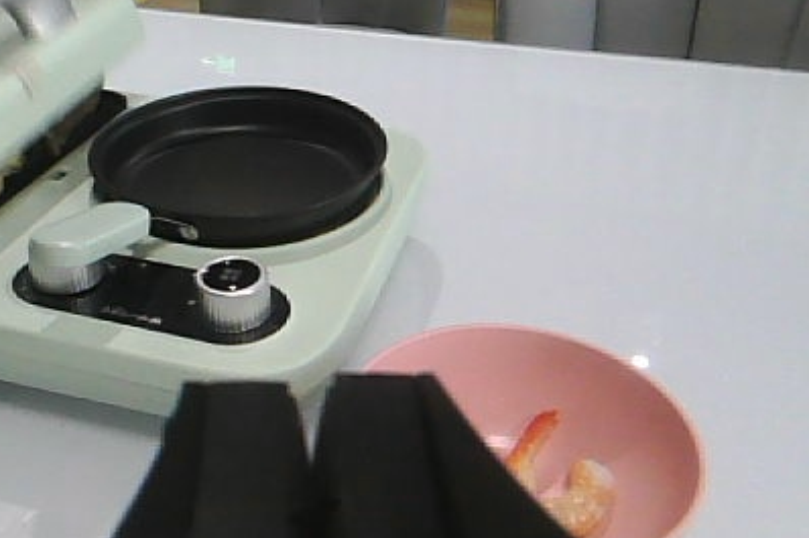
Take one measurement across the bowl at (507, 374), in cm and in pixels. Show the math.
Physical span ≈ 12.1 cm
Edges: (450, 327), (691, 521)
Apparent span = sqrt((691 - 450)^2 + (521 - 327)^2) = 309 px
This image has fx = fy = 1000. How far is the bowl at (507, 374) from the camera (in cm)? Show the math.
Depth = focal length * physical span / apparent span = 1000 * 12.1 / 309 = 39.2 cm
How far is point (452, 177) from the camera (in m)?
0.680
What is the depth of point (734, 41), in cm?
124.6
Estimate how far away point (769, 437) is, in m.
0.455
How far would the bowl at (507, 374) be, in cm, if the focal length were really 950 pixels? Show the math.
Depth = focal length * physical span / apparent span = 950 * 12.1 / 309 = 37.2 cm
